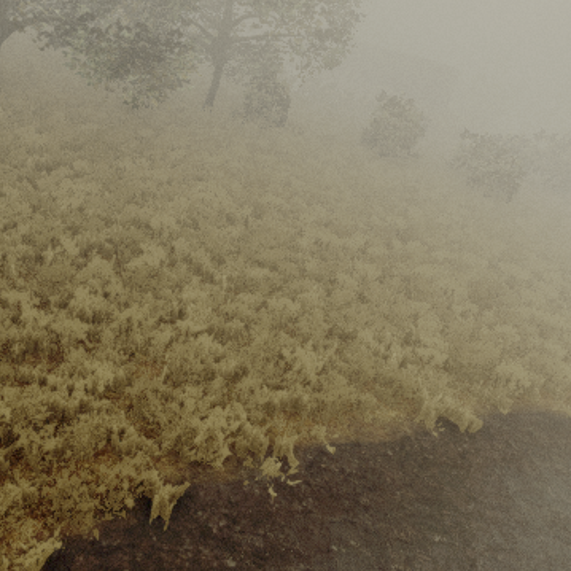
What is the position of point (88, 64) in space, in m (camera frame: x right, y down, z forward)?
(-6.06, -6.83, 14.98)

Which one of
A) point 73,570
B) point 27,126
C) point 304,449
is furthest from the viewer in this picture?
point 27,126

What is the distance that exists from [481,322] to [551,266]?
570cm

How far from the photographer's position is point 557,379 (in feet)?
32.4

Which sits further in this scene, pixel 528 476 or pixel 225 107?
pixel 225 107

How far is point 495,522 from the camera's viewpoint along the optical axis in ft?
22.7

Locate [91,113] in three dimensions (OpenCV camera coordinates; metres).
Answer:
(-6.51, -5.81, 16.52)

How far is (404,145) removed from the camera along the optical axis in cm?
2497

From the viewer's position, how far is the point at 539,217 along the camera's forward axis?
2257cm

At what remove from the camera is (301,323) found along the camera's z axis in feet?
29.3

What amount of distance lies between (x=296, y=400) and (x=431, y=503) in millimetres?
2165

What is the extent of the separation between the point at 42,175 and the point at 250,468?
8.98 meters

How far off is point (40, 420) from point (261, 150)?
14.5 metres

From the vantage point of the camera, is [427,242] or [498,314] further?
[427,242]

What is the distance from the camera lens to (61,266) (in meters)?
7.81

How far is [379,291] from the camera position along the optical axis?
1102 centimetres

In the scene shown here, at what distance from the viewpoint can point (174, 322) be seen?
8.67 metres

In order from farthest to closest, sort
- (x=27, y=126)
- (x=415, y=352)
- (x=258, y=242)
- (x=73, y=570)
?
(x=27, y=126), (x=258, y=242), (x=415, y=352), (x=73, y=570)

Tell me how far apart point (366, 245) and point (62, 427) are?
8783 millimetres

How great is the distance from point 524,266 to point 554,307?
2690 millimetres

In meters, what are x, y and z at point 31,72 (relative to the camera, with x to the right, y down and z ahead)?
(-10.25, -8.63, 19.66)

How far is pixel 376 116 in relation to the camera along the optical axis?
25.5m

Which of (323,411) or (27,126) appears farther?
(27,126)
